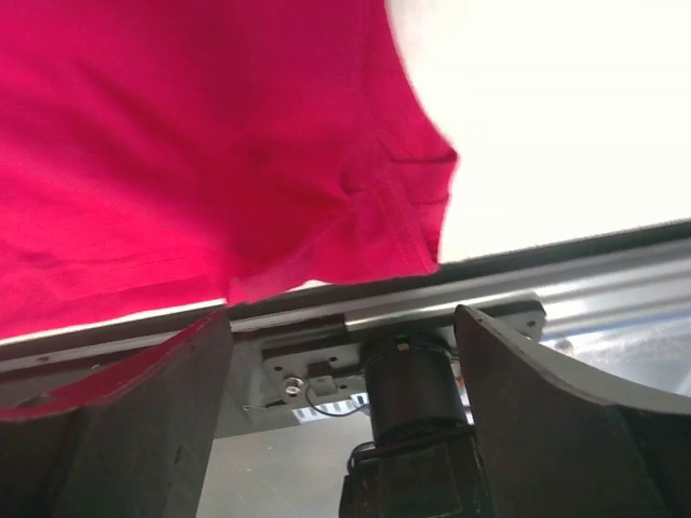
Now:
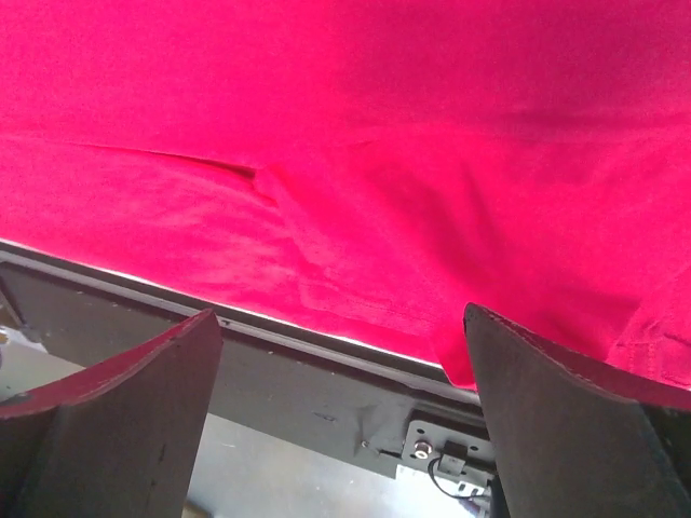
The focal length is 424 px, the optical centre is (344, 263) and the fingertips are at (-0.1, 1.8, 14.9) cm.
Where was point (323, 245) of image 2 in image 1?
[27, 226]
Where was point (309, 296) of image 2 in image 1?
[61, 287]
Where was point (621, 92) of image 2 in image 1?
out of view
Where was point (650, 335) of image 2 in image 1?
[378, 168]
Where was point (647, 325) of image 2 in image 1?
[371, 158]
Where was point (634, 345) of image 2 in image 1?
[371, 185]
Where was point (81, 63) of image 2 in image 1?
out of view
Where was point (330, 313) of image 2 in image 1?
[98, 295]
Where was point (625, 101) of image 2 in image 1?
out of view
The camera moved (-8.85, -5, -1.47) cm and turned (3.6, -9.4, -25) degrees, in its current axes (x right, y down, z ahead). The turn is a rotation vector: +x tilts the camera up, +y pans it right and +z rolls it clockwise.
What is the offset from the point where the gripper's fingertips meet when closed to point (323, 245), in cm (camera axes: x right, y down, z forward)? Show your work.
In image 1: (27, 226)
Lens distortion: small
Corrected for the turn = (27, 226) rotated by (-3.6, 9.4, 25) degrees = (159, 151)
Shift in x = 159 - 323 = -164 px
Pixels from centre = 159 - 344 = -185 px
Depth = (focal length * move right - pixels from centre * move ahead) / shift = (424 * (-8.85) - (-185) * (-1.47)) / (-164) = (-3752.4 - 271.95) / (-164) = -4024.35 / (-164) = 24.5 cm
Right of the camera = (x - centre x) * depth / focal length = (323 - 344) * 24.5 / 424 = -1.2 cm
Down from the camera = (y - centre y) * depth / focal length = (245 - 263) * 24.5 / 424 = -1.0 cm
Offset = (right, down, depth) - fingertips = (-1.2, -1.0, 24.5) - (-0.1, 1.8, 14.9) = (-1.1, -2.8, 9.6) cm
Between the fingers? no
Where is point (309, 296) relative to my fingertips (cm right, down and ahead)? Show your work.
In image 1: (61, 287)
Lens distortion: small
Corrected for the turn = (61, 287) rotated by (-3.6, 9.4, 25) degrees = (160, 213)
Shift in x = 160 - 309 = -149 px
Pixels from centre = 160 - 344 = -184 px
Depth = (focal length * move right - pixels from centre * move ahead) / shift = (424 * (-8.85) - (-184) * (-1.47)) / (-149) = (-3752.4 - 270.48) / (-149) = -4022.88 / (-149) = 27.0 cm
Right of the camera = (x - centre x) * depth / focal length = (309 - 344) * 27.0 / 424 = -2.2 cm
Down from the camera = (y - centre y) * depth / focal length = (296 - 263) * 27.0 / 424 = 2.1 cm
Offset = (right, down, depth) - fingertips = (-2.2, 2.1, 27.0) - (-0.1, 1.8, 14.9) = (-2.1, 0.3, 12.1) cm
Between the fingers? no
